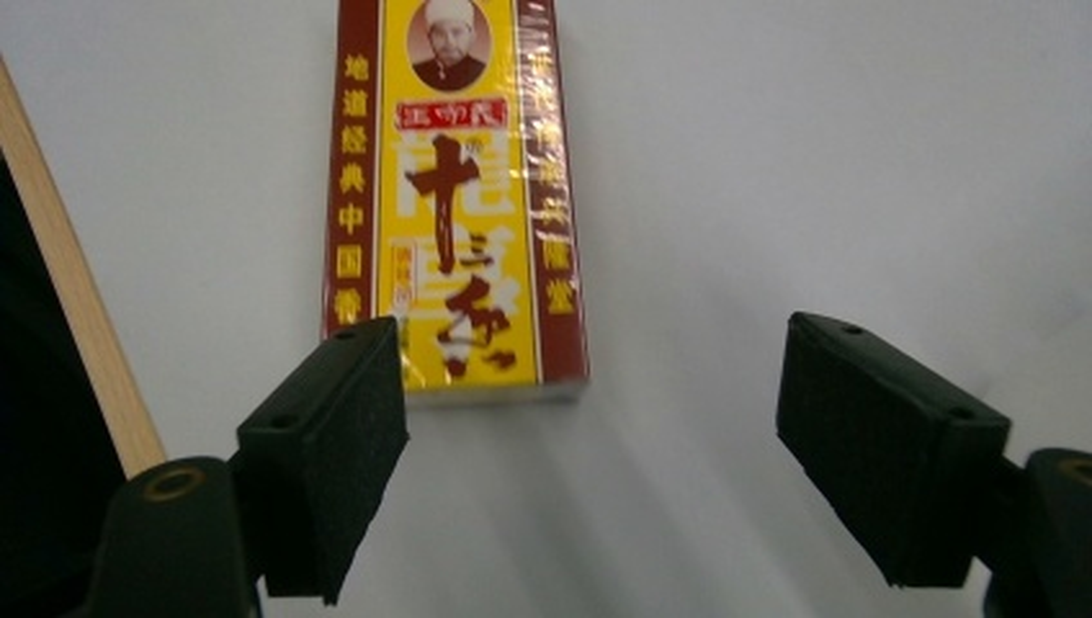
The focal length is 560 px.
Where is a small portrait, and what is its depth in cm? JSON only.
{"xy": [449, 29], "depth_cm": 14.9}
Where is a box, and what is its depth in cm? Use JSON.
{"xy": [449, 209], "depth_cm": 13.3}
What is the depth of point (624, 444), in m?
0.143
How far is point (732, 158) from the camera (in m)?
0.170
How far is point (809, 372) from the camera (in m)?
0.084
